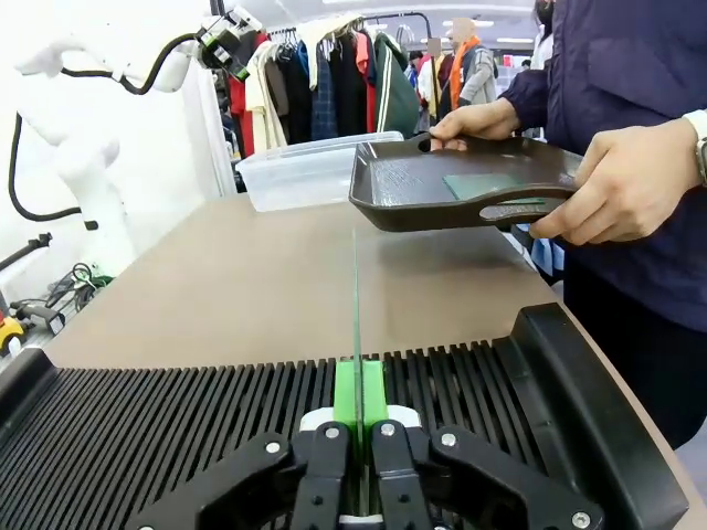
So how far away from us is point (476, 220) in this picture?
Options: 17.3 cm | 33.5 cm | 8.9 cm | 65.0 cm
33.5 cm
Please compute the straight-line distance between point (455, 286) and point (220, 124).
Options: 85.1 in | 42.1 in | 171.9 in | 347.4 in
85.1 in
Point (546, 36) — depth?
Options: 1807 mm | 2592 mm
1807 mm
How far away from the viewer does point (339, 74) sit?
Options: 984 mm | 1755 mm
1755 mm
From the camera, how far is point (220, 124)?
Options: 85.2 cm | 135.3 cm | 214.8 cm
214.8 cm
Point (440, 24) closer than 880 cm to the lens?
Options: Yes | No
Yes
